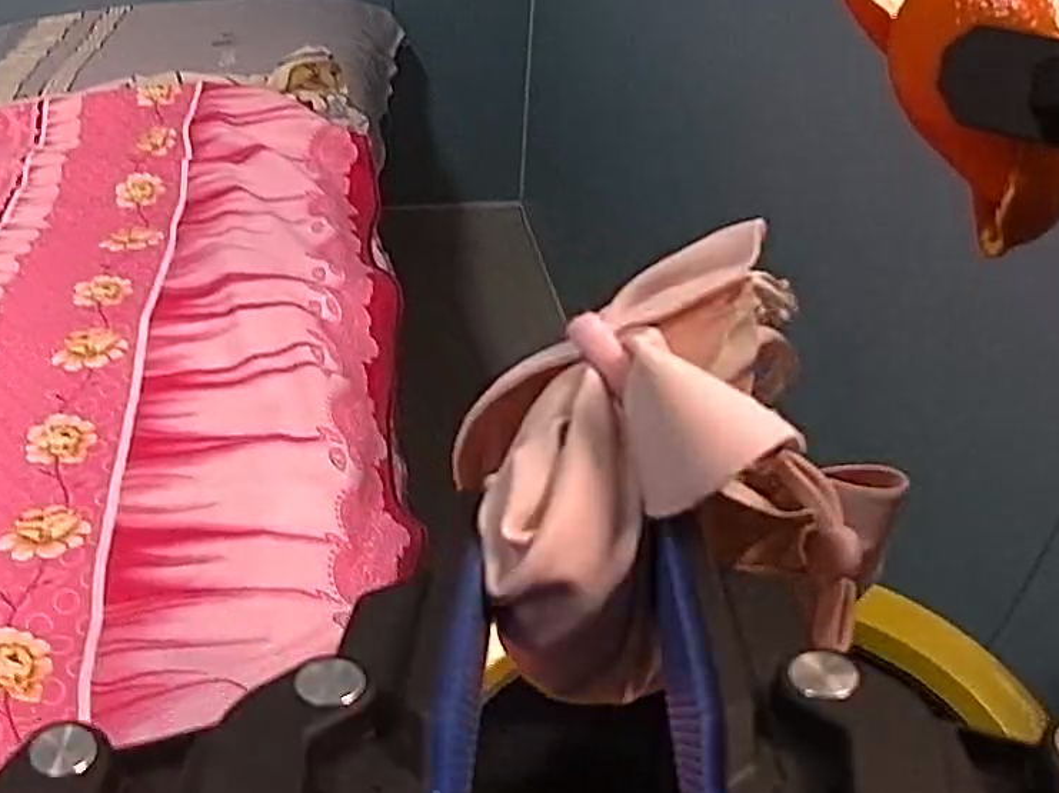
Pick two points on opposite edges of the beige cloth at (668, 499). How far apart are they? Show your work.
Physical size ~ 4.5 cm
Opposite edges: (492, 598), (795, 430)
Size in the image = sqrt((795 - 492)**2 + (598 - 430)**2) = 346 px
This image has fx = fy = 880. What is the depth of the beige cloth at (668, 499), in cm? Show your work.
Distance from the camera = focal length * physical size / size in the image = 880 * 4.5 / 346 = 11.4 cm
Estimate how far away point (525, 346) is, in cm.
144.0
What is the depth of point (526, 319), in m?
1.504
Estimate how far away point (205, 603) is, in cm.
39.0
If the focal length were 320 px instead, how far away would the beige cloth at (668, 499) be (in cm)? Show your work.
Distance from the camera = focal length * physical size / size in the image = 320 * 4.5 / 346 = 4.2 cm
